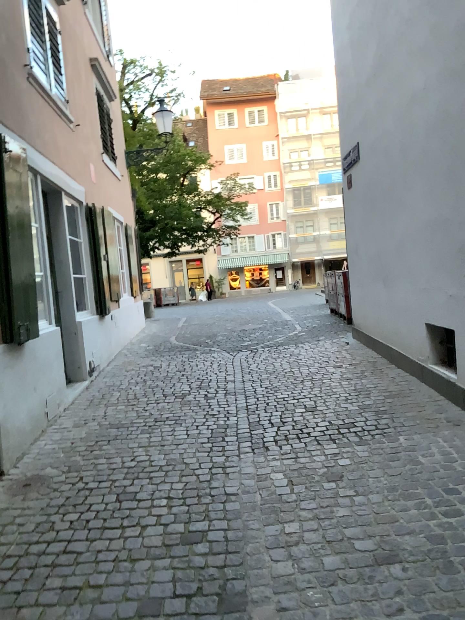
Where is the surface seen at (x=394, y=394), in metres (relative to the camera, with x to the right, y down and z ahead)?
(1.41, 0.79, 4.48)

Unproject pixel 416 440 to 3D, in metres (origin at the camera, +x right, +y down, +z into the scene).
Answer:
(1.22, 0.91, 3.42)

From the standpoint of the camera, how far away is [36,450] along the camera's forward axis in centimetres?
383

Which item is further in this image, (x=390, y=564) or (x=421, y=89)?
(x=421, y=89)

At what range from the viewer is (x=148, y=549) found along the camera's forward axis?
246 centimetres

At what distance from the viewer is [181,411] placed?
462 cm

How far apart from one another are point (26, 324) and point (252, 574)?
2580 millimetres

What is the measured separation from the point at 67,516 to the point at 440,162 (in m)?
3.63

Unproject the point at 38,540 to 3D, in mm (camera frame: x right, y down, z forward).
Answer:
(-967, 1188, 2600)

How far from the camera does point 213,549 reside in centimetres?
242

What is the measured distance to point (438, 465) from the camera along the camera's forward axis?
3.03 metres

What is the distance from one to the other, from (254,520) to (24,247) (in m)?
2.62

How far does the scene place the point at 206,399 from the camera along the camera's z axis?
4.98 metres

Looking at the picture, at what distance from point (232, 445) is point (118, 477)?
83cm

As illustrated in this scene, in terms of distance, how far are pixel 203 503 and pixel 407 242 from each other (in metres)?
3.05

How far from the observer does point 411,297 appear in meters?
4.77

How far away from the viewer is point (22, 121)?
4.65 metres

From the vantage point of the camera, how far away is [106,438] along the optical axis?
13.1 ft

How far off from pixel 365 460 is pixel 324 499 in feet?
1.83
